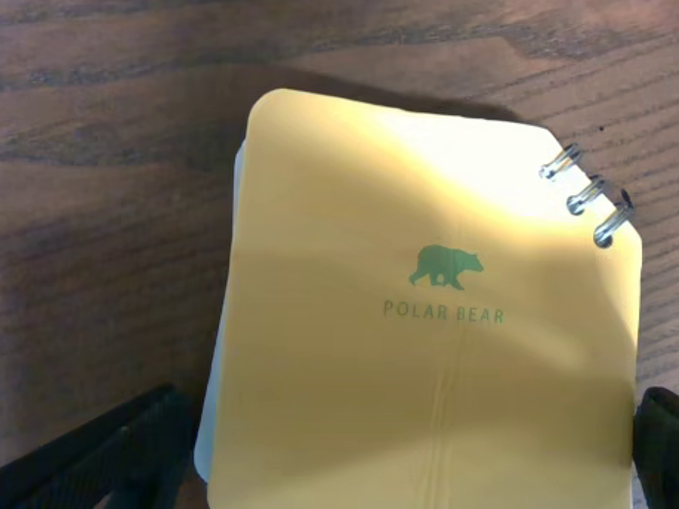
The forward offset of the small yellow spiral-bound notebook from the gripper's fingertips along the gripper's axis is 0.2 inches.
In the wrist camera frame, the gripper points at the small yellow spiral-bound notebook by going up.
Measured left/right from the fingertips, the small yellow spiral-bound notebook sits 0.2 inches to the right.
